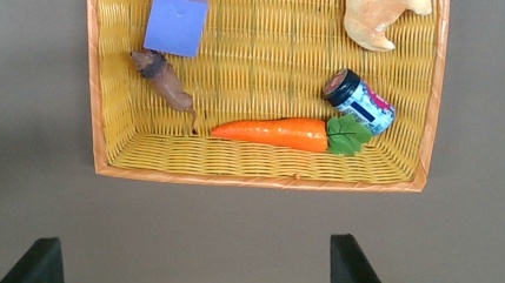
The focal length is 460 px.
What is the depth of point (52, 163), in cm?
58.4
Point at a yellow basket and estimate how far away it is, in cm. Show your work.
Pixel: (277, 42)
Edges: (89, 49), (443, 70)
Span in the image = sqrt((443 - 89)^2 + (70 - 49)^2) = 355 px
Actual span ≈ 39.3 cm
Depth = focal length * actual span / span in the image = 460 * 39.3 / 355 = 50.9 cm
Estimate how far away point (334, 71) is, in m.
0.57
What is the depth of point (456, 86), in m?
0.58
